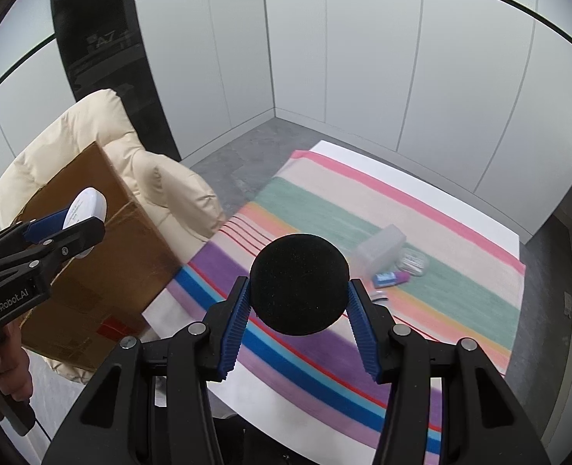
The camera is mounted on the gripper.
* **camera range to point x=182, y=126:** 1096 millimeters
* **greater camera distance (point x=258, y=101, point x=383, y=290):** Point x=258, y=101
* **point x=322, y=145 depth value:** 542 millimeters
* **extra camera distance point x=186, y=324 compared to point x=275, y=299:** 202 millimeters
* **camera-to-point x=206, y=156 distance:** 1342 millimeters
